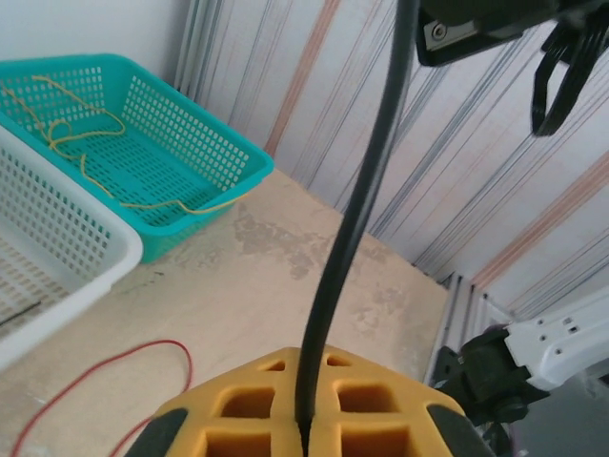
I need to know which is nearer the camera, the spot at pixel (x=118, y=171) or the spot at pixel (x=137, y=324).
Answer: The spot at pixel (x=137, y=324).
The teal basket at (x=204, y=124): more than 29 cm from the lens or not?
Answer: Yes
I want the depth gap: how far behind the spot at pixel (x=16, y=395) is the spot at pixel (x=552, y=141) in cm?
Answer: by 26.2 cm
Now find how far the teal basket at (x=204, y=124) is from the spot at pixel (x=137, y=324). Report lengths in cm.
Answer: roughly 33.3 cm
Camera distance of the spot at pixel (x=408, y=336) in cm?
Answer: 58.5 cm.
The spot at pixel (x=558, y=442) closer than 30 cm to the lens?
Answer: No
The spot at pixel (x=496, y=260) — depth in cm?
Answer: Maybe 71.7 cm.
